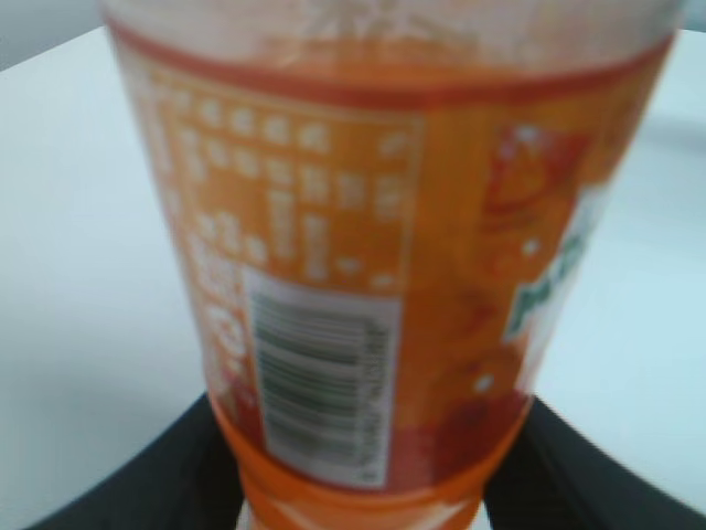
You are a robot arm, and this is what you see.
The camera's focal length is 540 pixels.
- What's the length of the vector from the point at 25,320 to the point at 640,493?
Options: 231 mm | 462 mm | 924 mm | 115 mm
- 231 mm
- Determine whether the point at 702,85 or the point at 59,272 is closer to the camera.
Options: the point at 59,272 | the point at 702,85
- the point at 59,272
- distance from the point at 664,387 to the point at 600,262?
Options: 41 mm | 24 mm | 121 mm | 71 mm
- 71 mm
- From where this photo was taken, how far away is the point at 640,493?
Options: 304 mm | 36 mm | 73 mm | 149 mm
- 73 mm
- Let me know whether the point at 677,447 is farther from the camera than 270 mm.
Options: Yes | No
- No
